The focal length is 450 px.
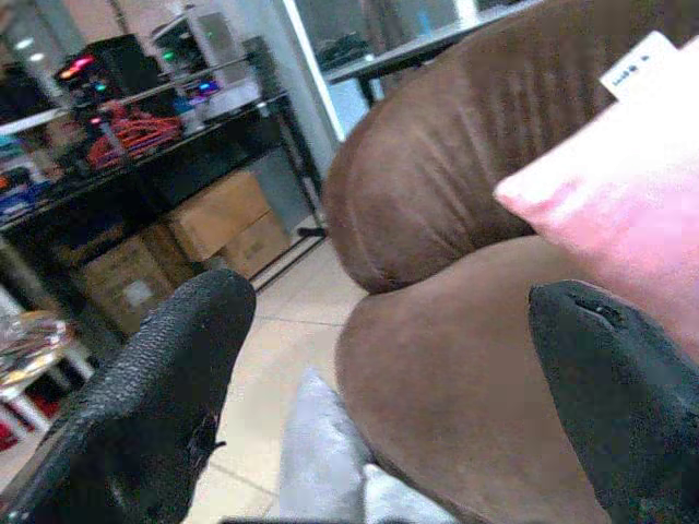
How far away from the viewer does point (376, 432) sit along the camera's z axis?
56.2 cm

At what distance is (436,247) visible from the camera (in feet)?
2.606

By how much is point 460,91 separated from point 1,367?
1.580 meters

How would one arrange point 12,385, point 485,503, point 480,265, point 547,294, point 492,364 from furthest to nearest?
point 12,385 → point 480,265 → point 492,364 → point 485,503 → point 547,294

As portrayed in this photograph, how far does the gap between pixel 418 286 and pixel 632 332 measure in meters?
0.699

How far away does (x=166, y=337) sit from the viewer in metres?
0.068

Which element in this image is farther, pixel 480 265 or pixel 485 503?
pixel 480 265

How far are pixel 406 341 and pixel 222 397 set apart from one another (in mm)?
555

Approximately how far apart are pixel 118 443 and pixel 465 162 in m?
0.779

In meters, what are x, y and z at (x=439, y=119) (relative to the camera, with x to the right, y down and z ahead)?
(0.147, -0.247, 0.776)

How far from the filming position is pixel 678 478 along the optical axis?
2.40 inches

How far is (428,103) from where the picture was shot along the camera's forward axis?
2.561ft

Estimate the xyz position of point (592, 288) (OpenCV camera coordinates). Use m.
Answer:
(0.045, 0.005, 0.085)

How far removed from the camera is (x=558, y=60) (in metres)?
0.699

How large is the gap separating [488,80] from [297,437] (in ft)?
2.133

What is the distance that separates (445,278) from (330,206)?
23.1cm

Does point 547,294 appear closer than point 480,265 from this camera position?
Yes

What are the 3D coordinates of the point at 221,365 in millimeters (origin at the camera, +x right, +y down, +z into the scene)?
(-25, 19, 83)

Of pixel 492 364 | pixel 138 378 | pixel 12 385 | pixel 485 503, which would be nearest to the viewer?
pixel 138 378

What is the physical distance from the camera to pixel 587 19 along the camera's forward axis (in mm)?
677

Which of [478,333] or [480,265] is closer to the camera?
[478,333]

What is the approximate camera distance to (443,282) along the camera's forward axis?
741 mm

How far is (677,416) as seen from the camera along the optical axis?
0.199 feet
